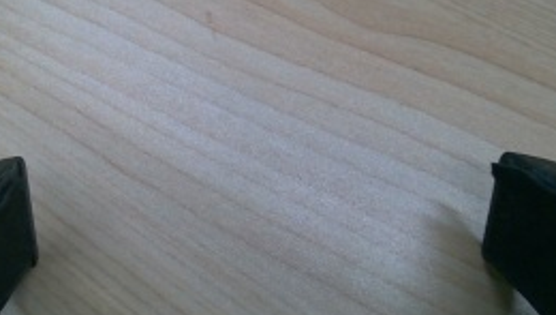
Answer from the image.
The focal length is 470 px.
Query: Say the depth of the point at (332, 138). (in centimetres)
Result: 11.5 centimetres
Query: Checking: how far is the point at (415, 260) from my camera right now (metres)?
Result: 0.106 metres
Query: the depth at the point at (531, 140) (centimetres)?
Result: 12.1 centimetres
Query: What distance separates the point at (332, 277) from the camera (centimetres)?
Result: 10.2 centimetres
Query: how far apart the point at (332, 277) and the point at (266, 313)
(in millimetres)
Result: 16 millimetres
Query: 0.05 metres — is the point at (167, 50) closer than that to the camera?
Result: no
